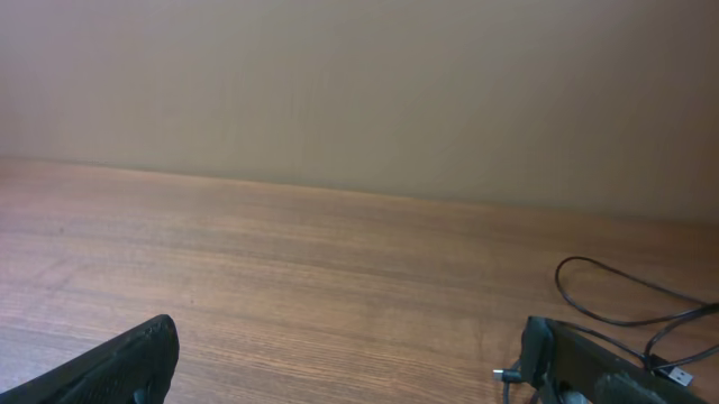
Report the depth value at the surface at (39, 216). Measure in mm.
527 millimeters
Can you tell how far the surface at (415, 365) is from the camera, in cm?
31.4 centimeters
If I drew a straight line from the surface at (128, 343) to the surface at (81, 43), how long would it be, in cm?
75.0 centimeters
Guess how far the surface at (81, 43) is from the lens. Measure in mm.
617 millimeters
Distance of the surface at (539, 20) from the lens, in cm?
50.4 centimeters
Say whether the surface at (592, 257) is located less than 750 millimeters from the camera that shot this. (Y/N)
Y
